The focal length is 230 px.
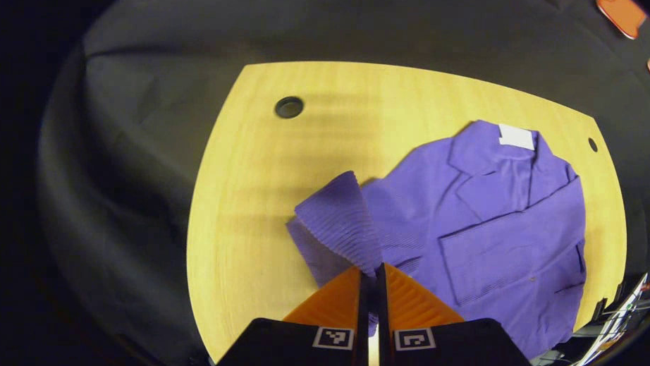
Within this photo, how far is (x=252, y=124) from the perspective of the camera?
413mm

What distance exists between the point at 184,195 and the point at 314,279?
720mm

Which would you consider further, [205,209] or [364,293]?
[205,209]

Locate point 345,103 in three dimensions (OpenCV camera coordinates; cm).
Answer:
(3.5, -17.5, 41.2)

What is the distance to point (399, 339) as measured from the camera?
2.38 inches

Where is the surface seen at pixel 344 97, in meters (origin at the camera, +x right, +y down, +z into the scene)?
(0.033, -0.192, 0.418)

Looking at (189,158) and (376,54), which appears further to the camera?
(189,158)

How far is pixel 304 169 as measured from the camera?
0.371m

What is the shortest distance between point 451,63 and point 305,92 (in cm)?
32.4

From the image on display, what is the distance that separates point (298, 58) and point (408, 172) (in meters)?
0.360

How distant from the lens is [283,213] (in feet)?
1.135

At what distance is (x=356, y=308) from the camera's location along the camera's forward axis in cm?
9.1

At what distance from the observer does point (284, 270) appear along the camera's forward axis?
0.315 meters

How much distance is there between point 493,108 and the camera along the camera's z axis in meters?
0.384

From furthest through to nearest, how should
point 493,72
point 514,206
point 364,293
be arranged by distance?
point 493,72
point 514,206
point 364,293

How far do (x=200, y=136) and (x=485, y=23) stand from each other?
0.805 meters

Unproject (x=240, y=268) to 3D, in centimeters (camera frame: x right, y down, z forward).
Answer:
(-14.1, 15.1, 31.7)

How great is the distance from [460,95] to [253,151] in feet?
1.492

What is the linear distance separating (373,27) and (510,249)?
51.2 centimetres

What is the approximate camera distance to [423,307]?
0.084 m

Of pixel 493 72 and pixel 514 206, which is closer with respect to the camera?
pixel 514 206

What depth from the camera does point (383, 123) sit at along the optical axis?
390 mm

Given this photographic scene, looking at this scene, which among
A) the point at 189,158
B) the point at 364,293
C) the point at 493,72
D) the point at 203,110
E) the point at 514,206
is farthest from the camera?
the point at 189,158
